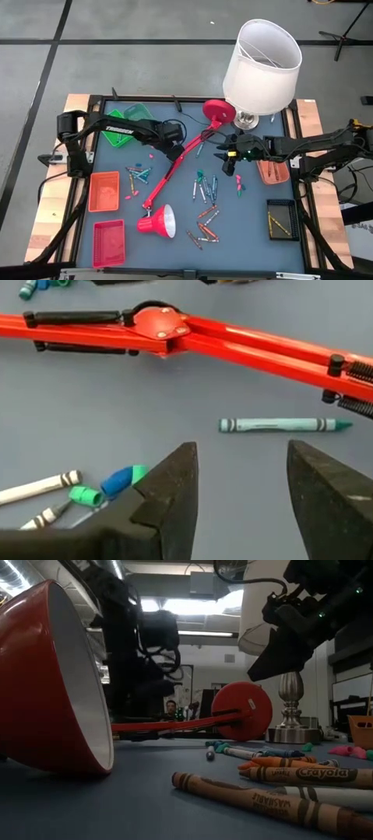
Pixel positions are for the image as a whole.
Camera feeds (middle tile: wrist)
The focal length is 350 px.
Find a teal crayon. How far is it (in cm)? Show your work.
Pixel: (283, 426)
Opposite edges: (218, 425), (352, 424)
Span in pixels = sqrt((352 - 218)^2 + (425 - 424)^2) = 134 px
Real span ≈ 9.1 cm
Depth = focal length * real span / span in pixels = 350 * 9.1 / 134 = 23.8 cm
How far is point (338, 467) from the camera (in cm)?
8.4
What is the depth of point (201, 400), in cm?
25.9
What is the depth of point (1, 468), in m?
0.24
